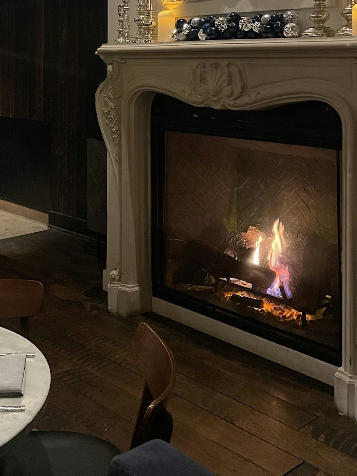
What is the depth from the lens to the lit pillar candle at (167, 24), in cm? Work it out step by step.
Opposite edges: (166, 9), (166, 42)
Real span across the view: about 19.2 cm
Span in pixels = 42 - 9 = 33 px
Focal length: about 680 px
Depth = focal length * real span / span in pixels = 680 * 19.2 / 33 = 395.6 cm
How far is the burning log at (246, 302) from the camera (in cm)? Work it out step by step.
Opposite edges: (229, 297), (263, 305)
Real span across the view: about 19.8 cm
Span in pixels = sqrt((263 - 229)^2 + (305 - 297)^2) = 35 px
Depth = focal length * real span / span in pixels = 680 * 19.8 / 35 = 384.7 cm
